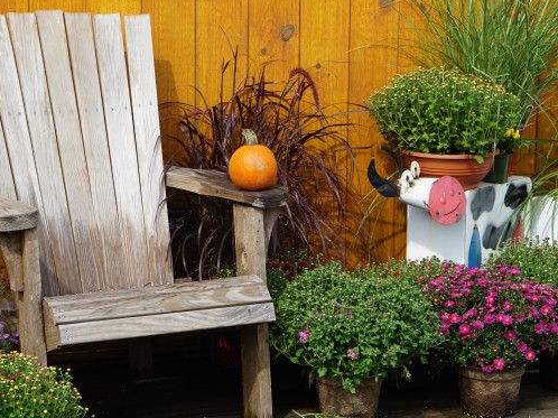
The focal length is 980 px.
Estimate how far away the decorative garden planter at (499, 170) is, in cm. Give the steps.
Endpoints: (501, 152), (501, 183)
Real span ~ 11.4 cm
Span in pixels = 183 - 152 = 31 px
Distance = focal length * real span / span in pixels = 980 * 11.4 / 31 = 360.4 cm
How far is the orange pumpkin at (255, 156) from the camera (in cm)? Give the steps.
Endpoints: (250, 129), (250, 191)
Real span ~ 18.1 cm
Span in pixels = 191 - 129 = 62 px
Distance = focal length * real span / span in pixels = 980 * 18.1 / 62 = 286.1 cm
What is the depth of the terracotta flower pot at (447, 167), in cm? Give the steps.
Endpoints: (400, 159), (493, 160)
Real span ~ 32.6 cm
Span in pixels = sqrt((493 - 400)**2 + (160 - 159)**2) = 93 px
Distance = focal length * real span / span in pixels = 980 * 32.6 / 93 = 343.5 cm
